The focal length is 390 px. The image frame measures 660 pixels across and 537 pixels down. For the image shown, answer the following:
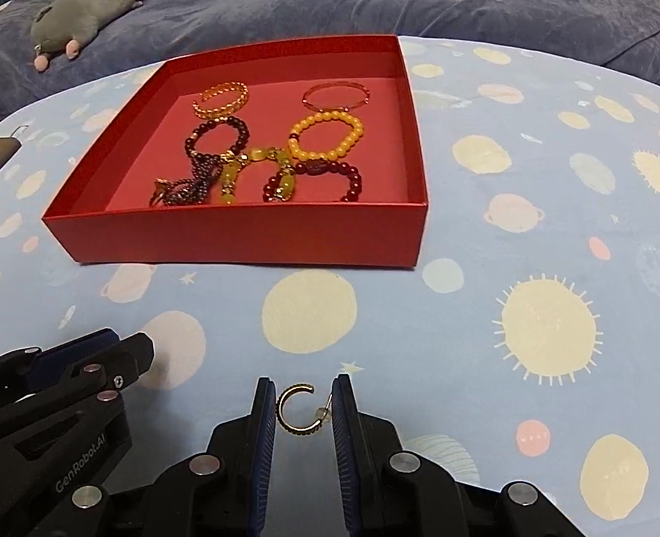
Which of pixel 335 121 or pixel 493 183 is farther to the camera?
pixel 335 121

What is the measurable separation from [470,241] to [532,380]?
3.66 inches

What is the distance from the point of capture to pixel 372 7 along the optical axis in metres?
0.73

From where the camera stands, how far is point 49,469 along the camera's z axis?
0.194 feet

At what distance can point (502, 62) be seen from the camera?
380mm

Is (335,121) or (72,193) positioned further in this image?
(335,121)

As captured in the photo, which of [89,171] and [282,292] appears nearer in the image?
[282,292]

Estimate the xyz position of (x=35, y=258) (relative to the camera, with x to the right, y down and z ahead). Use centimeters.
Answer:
(-24.8, -1.3, 26.0)

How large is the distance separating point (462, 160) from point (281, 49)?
208 millimetres

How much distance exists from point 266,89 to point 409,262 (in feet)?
0.83

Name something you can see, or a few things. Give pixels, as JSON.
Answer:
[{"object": "gold C-shaped hoop earring", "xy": [297, 408]}]

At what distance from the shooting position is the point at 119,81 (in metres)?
0.46

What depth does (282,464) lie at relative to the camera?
0.16m

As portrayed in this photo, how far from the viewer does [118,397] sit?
9.8cm

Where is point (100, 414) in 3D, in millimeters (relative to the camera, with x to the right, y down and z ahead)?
(-61, 38, 85)

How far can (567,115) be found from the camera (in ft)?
1.02

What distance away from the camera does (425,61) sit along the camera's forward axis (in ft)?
1.25

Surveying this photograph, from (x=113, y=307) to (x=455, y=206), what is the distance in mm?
234
